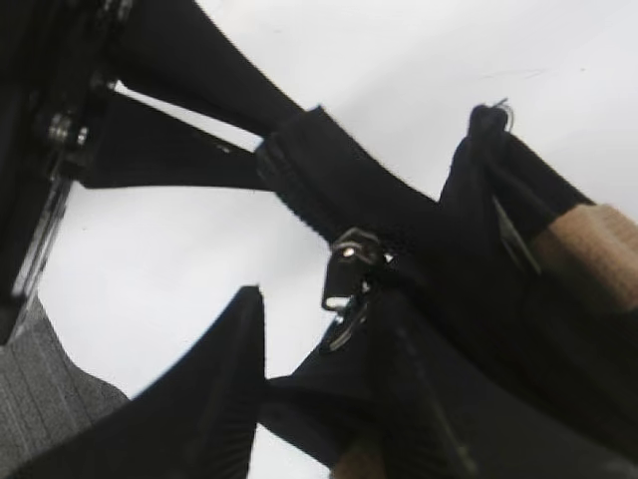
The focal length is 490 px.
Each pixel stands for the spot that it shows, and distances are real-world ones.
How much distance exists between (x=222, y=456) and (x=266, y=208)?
0.833 feet

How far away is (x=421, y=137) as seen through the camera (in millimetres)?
307

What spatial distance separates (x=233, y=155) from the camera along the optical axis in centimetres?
11.2

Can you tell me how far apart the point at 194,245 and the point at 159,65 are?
22.6cm

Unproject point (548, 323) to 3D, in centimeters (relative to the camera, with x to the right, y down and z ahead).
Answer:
(5.3, 2.4, 11.4)

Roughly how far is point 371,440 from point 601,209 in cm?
8.3

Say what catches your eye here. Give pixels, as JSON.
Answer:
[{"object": "silvery slider", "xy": [349, 261]}]

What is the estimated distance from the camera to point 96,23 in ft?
0.34

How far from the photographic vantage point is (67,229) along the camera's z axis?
34.7 cm

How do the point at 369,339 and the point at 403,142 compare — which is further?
the point at 403,142

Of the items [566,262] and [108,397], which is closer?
[566,262]

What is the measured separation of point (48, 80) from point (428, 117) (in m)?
0.24

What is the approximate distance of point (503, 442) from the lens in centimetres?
6.1

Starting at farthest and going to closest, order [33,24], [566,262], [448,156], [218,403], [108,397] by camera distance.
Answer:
[108,397], [448,156], [566,262], [33,24], [218,403]

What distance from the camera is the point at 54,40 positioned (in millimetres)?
99

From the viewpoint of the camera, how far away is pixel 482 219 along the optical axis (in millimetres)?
122

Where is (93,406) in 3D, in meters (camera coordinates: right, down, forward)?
(-0.478, 0.389, 1.036)

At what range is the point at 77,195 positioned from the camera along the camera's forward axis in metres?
0.35
